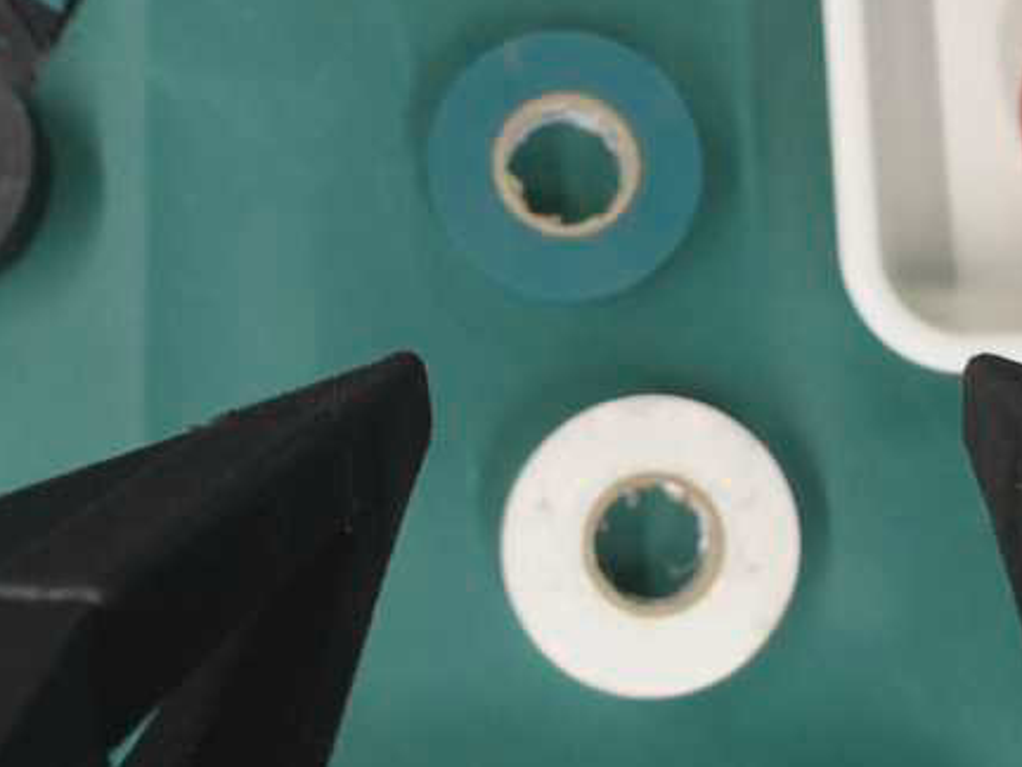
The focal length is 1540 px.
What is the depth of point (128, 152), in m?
0.388
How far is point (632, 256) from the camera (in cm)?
39.2
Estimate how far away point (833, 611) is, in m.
0.403
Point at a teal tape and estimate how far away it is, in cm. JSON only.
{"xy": [545, 67], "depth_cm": 39.4}
